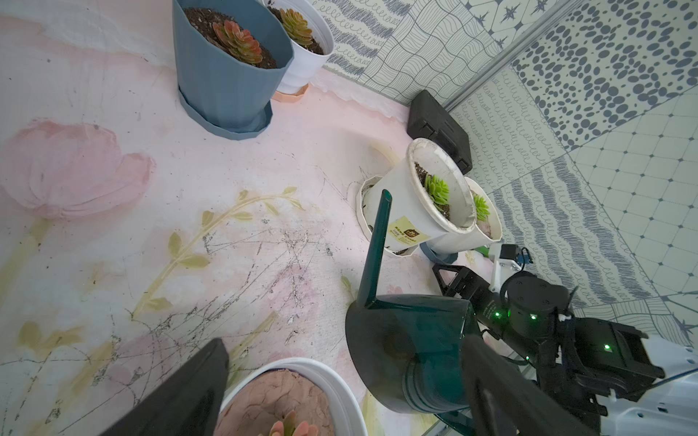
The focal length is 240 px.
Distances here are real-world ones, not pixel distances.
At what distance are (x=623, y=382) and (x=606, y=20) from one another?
0.779 meters

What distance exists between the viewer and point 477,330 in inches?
11.13

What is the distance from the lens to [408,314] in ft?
0.971

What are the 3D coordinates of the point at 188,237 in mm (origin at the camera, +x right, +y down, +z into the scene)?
(-181, 27, 283)

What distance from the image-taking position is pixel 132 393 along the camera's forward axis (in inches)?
8.28

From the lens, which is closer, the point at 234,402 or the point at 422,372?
the point at 234,402

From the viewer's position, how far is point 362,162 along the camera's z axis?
541 mm

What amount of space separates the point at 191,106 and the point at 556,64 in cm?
90.8

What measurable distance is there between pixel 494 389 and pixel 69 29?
515mm

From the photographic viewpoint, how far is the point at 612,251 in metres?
0.588

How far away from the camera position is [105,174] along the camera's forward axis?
0.262 meters

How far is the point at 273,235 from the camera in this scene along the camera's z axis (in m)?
0.346

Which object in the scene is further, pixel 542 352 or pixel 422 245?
pixel 422 245

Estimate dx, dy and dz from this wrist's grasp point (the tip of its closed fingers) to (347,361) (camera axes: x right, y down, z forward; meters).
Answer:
(0.003, 0.141, 0.241)

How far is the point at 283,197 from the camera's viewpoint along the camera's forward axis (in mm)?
382

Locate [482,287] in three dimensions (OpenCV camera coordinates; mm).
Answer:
(242, 125, 429)

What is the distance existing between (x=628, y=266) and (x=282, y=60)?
2.758 ft

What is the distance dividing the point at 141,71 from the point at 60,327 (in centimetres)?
30.0

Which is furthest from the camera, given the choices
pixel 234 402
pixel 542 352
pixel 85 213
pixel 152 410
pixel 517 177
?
pixel 517 177

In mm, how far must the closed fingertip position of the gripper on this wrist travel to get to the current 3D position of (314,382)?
152

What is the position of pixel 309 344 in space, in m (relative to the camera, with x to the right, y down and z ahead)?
(-0.045, 0.160, 0.316)

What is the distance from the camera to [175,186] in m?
0.297

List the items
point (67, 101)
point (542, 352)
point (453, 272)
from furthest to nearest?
point (453, 272) > point (542, 352) > point (67, 101)

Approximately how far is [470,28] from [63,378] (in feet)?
3.084

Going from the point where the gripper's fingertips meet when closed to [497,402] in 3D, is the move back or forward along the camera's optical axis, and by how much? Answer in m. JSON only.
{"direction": "back", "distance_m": 0.019}

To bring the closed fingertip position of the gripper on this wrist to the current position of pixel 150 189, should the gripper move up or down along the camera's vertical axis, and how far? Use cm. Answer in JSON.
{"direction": "up", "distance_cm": 7.5}

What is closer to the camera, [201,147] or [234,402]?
[234,402]
